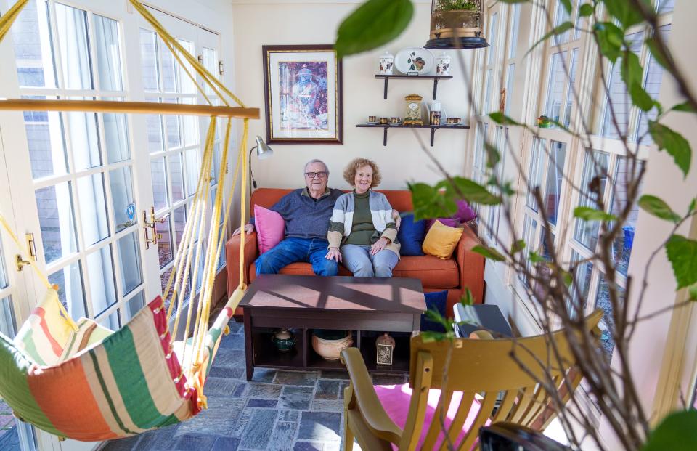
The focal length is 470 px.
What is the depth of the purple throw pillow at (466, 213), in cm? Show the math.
Edges: (461, 199), (461, 224)
Actual span ≈ 19.4 cm
Span in pixels = 224 - 199 = 25 px
Distance = focal length * actual span / span in pixels = 470 * 19.4 / 25 = 364.7 cm
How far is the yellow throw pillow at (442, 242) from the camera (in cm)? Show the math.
Edges: (439, 220), (428, 254)
Actual span ≈ 26.3 cm
Span in pixels = sqrt((439 - 428)^2 + (254 - 220)^2) = 36 px
Distance = focal length * actual span / span in pixels = 470 * 26.3 / 36 = 343.4 cm
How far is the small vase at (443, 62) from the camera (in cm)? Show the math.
Edges: (443, 53), (443, 75)
Actual span ≈ 18.4 cm
Span in pixels = 75 - 53 = 22 px
Distance = focal length * actual span / span in pixels = 470 * 18.4 / 22 = 393.1 cm
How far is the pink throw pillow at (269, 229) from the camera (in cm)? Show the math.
Edges: (256, 205), (265, 252)
Actual span ≈ 37.0 cm
Span in pixels = sqrt((265 - 256)^2 + (252 - 205)^2) = 48 px
Distance = focal length * actual span / span in pixels = 470 * 37.0 / 48 = 362.3 cm
